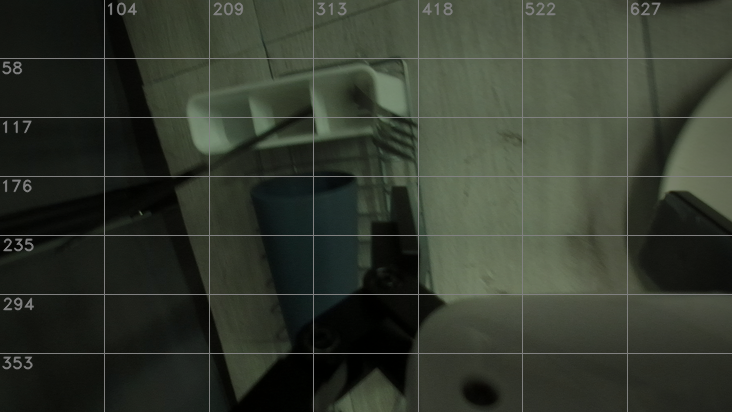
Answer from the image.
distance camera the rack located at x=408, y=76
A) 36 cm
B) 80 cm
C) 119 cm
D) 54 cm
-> A
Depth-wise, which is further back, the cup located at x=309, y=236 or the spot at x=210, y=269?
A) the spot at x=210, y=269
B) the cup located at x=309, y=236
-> A
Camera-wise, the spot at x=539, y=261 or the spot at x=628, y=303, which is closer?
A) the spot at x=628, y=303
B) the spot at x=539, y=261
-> A
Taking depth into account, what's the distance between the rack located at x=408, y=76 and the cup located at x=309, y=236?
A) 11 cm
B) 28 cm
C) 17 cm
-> C
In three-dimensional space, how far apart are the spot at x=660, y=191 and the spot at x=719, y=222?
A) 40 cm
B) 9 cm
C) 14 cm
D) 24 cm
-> D
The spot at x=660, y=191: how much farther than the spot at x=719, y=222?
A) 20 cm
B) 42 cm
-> A
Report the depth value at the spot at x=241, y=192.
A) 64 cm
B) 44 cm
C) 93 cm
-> B
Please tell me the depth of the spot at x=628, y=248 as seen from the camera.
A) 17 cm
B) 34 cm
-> B
